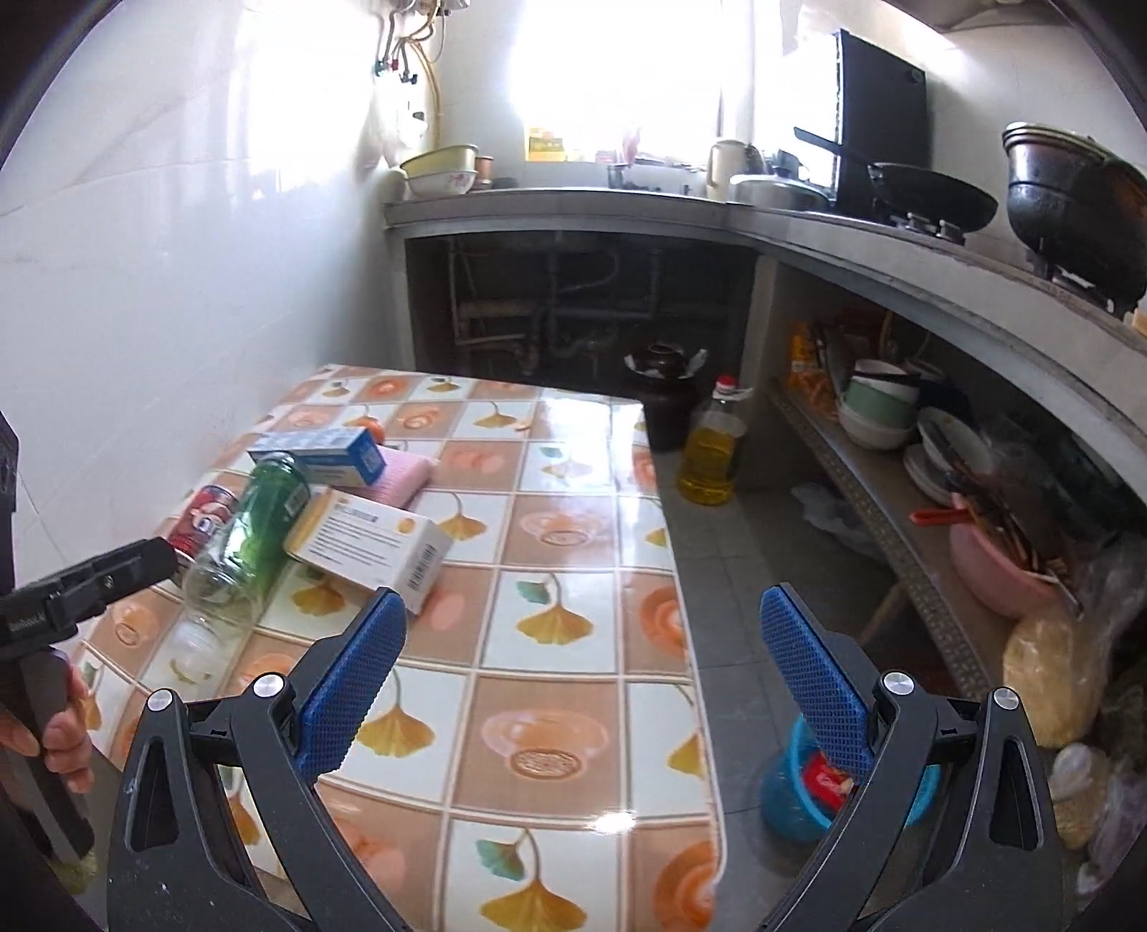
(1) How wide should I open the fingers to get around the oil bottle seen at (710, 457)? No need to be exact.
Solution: 140 millimetres
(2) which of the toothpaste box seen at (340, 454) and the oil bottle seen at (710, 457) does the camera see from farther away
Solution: the oil bottle
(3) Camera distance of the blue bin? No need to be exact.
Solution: 414 millimetres
